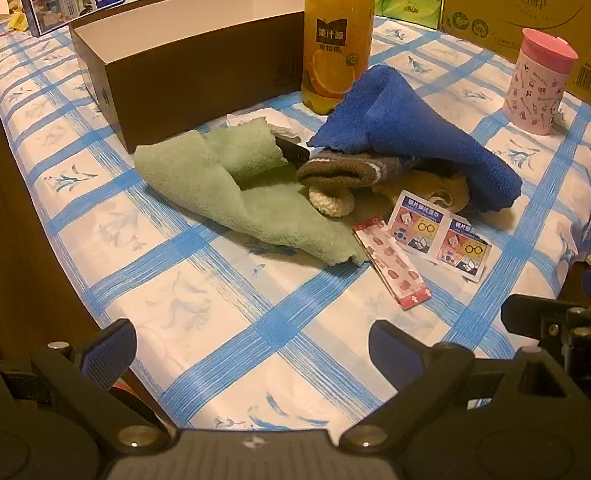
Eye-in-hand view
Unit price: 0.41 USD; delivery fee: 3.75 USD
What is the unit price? The unit price is 0.41 USD.
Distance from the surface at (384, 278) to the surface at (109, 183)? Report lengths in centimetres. 30.2 cm
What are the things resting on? They are on a table covered with a white and blue patterned tablecloth.
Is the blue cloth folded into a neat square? No, the blue cloth is crumpled.
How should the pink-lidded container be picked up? Grip its sides, keeping it upright
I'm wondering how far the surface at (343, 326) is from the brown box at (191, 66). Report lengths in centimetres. 32.1 cm
